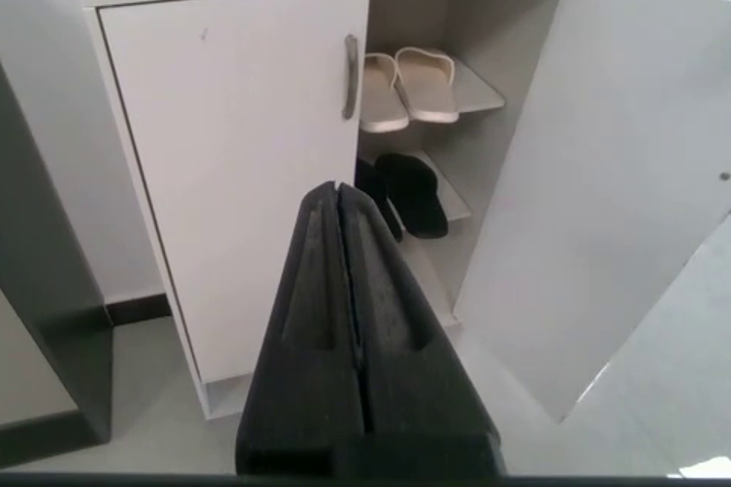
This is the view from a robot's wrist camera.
- Tell me the width of the black slipper at column 407, row 174 in the real world. Use a full sentence.
- The black slipper at column 407, row 174 has a width of 3.0 inches.
- Can you tell me whether the black slipper at column 407, row 174 or the handle is closer to the camera? Use a full sentence.
- Between the black slipper at column 407, row 174 and the handle, the one that comes first in depth is the handle.
